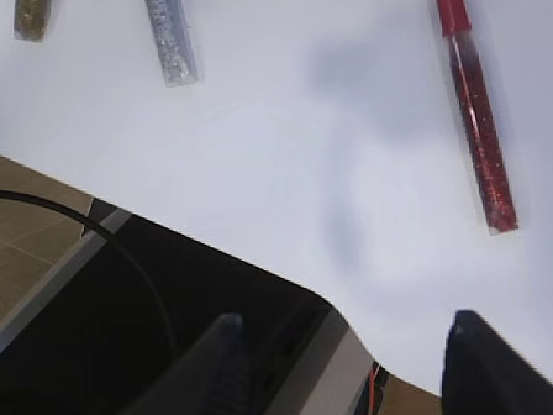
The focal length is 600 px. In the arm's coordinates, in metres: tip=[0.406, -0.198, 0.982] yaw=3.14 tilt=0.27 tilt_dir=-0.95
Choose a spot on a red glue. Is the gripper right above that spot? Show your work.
Red glue: pixel (474, 96)
Where the gripper would land: (395, 174)
Gap right in the picture ≈ 0.037 m
Gap up in the picture ≈ 0.039 m
Picture right, in the arm's axes = (cos(yaw), sin(yaw)) = (cos(3.14), sin(3.14)) = (-1.000, 0.002)
Picture up, in the arm's axes = (-sin(yaw), cos(yaw)) = (-0.002, -1.000)
Move = gap right * picture right + gap up * picture up = 0.037 * (-1.000, 0.002) + 0.039 * (-0.002, -1.000) = (-0.037, -0.039) m
New position = tip + move = (0.406, -0.198) + (-0.037, -0.039) = (0.369, -0.237) m
Distance to move = sqrt((-0.037)^2 + (-0.039)^2) = 0.054 m
Lined up (within 0.02 m)? 0.054 >= 0.02, so no
